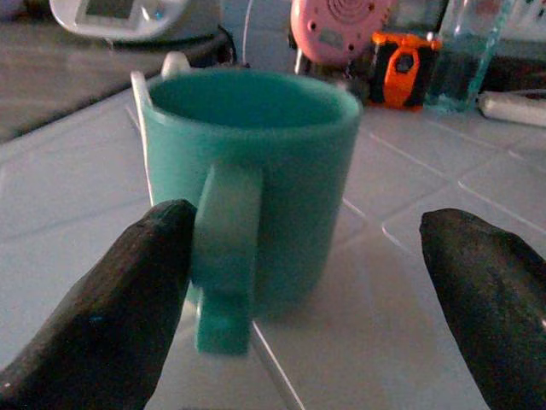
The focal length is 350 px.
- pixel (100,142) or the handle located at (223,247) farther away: pixel (100,142)
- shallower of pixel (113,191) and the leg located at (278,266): Leg not found
